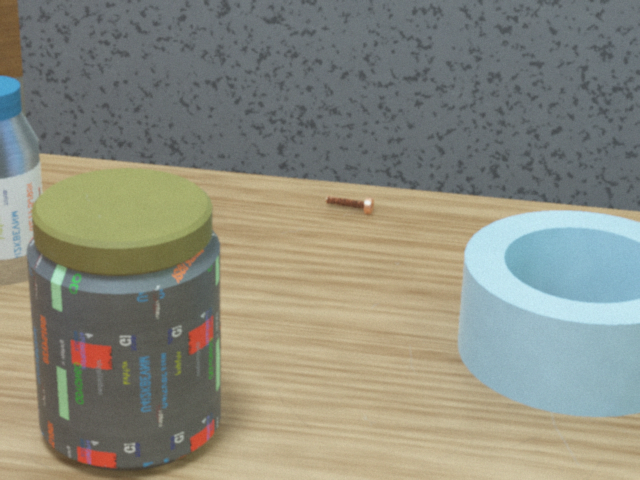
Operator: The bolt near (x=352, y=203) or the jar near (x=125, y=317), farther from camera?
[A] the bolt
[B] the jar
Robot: A
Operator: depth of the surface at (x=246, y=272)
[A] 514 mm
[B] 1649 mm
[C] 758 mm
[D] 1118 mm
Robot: C
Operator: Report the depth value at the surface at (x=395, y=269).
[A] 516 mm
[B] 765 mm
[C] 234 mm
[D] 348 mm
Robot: B
